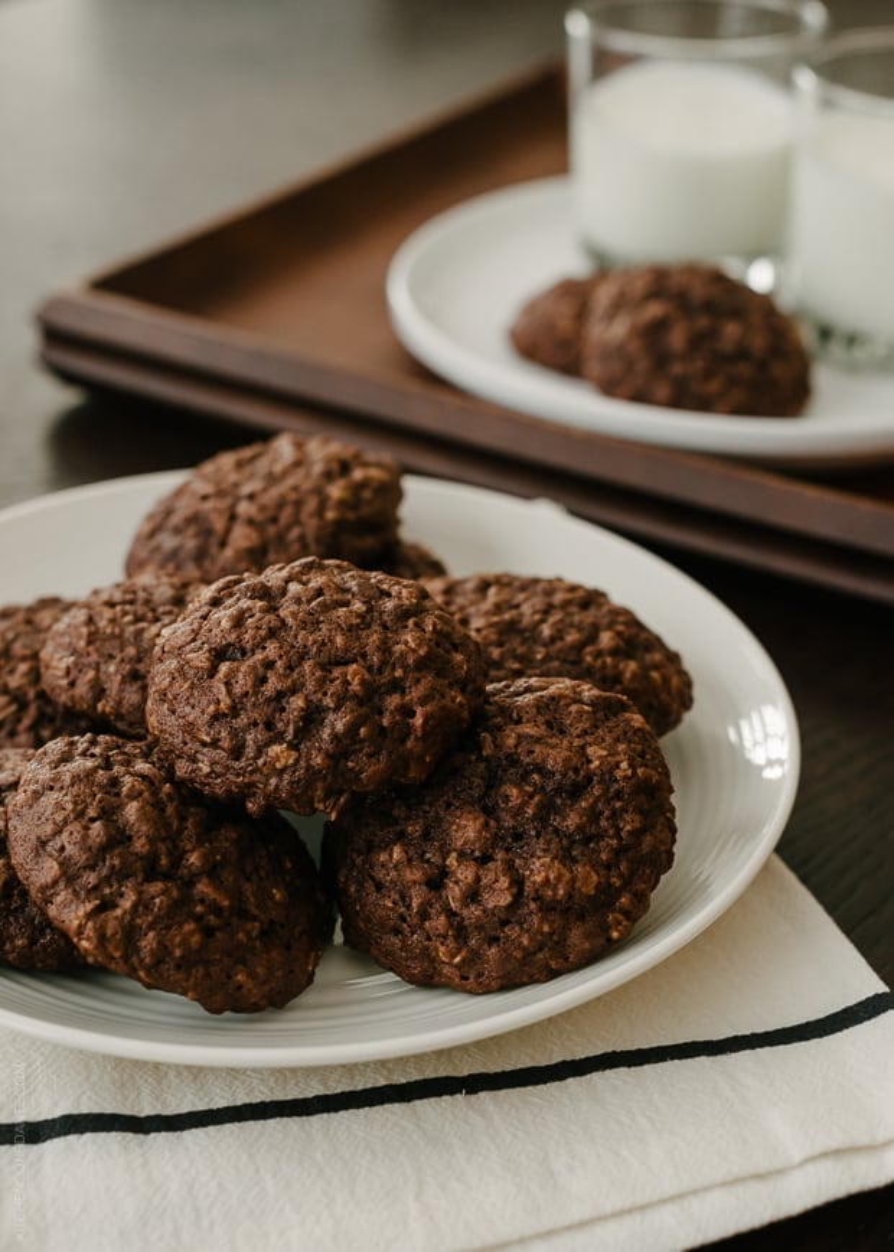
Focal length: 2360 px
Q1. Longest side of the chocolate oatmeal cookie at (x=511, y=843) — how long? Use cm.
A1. 8

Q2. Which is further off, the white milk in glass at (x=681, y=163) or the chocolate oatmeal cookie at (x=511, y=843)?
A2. white milk in glass

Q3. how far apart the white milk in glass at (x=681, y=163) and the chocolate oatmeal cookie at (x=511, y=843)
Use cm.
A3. 34

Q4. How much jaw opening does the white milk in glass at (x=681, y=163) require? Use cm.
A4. 7

